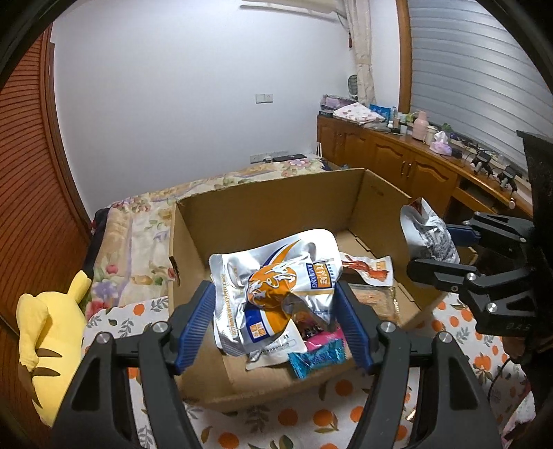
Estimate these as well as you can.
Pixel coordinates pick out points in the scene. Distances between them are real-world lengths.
how far apart the point at (328, 320) and the point at (384, 101) 2.14 metres
Camera-wise, the point at (369, 77) or the point at (187, 197), which is closer? The point at (187, 197)
What distance is the point at (384, 101) from the camera at? 1.53 metres
